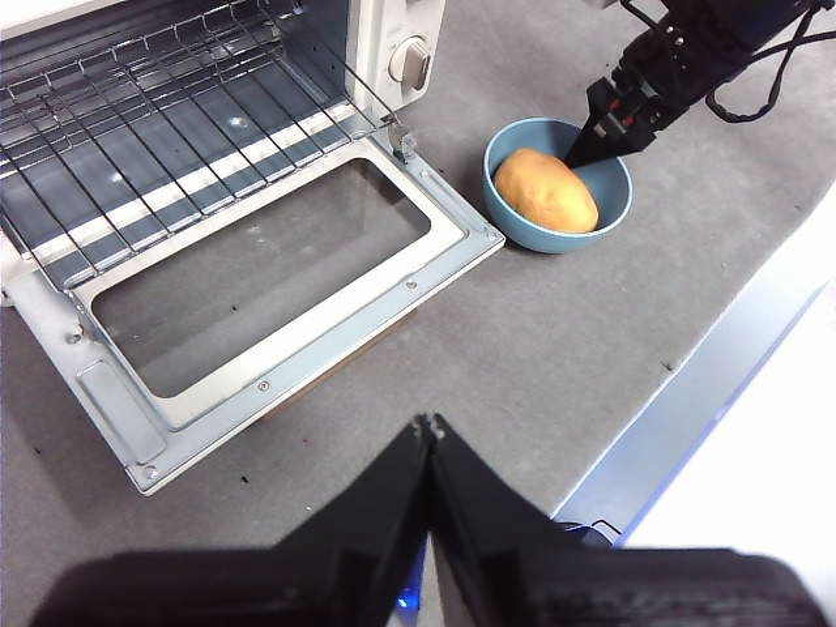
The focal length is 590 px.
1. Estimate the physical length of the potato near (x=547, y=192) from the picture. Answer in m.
Approximately 0.089 m.
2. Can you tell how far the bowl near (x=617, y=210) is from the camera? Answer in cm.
Roughly 46.6 cm.
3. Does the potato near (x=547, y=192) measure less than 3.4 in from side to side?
Yes
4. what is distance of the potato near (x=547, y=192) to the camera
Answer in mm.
455 mm or so.
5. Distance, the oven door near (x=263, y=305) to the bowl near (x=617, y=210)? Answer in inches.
Just about 11.1 in.
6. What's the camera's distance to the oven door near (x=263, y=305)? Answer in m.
It's roughly 0.437 m from the lens.
